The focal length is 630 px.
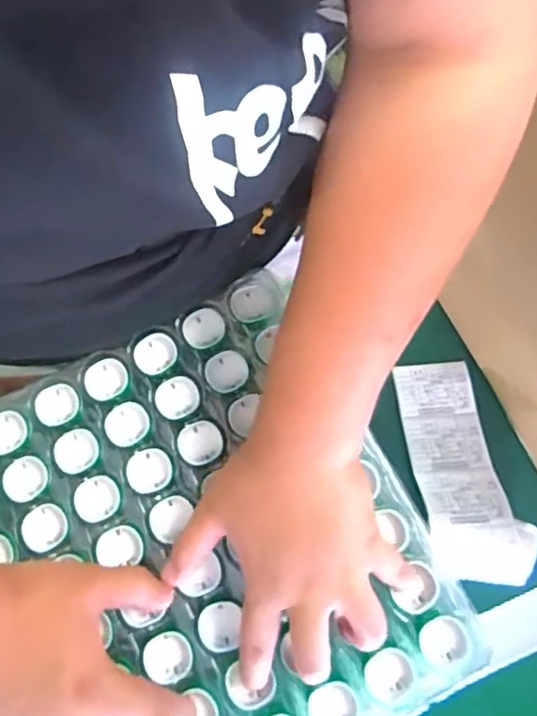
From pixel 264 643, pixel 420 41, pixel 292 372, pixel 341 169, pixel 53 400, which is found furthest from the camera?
pixel 53 400

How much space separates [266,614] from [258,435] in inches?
4.14

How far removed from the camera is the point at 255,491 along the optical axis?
1.234 ft

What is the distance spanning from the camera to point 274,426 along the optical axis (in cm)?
37.1

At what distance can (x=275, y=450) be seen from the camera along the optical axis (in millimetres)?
369

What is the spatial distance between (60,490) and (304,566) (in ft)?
0.572

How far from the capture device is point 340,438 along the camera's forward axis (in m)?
0.360

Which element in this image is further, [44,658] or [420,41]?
[44,658]

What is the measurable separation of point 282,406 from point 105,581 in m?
0.157

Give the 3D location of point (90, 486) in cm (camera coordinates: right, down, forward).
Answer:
(-12.7, 9.0, 44.8)

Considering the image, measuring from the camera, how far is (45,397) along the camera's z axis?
0.457 meters

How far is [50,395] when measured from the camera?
18.02 inches

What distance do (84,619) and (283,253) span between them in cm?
29.2

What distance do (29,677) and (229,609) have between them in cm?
13.2

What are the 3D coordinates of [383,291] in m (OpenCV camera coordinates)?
(0.057, -0.034, 0.319)

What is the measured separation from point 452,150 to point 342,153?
0.053m

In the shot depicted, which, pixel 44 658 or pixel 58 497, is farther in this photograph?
pixel 58 497

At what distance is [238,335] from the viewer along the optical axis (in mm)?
458

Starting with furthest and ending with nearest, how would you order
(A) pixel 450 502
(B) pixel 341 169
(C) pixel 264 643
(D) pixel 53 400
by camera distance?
(A) pixel 450 502
(D) pixel 53 400
(C) pixel 264 643
(B) pixel 341 169

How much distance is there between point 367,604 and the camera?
0.395m

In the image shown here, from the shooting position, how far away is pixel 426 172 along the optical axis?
293 mm

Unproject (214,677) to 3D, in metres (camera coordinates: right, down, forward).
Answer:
(-0.036, 0.198, 0.417)

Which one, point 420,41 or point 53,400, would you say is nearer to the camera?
point 420,41
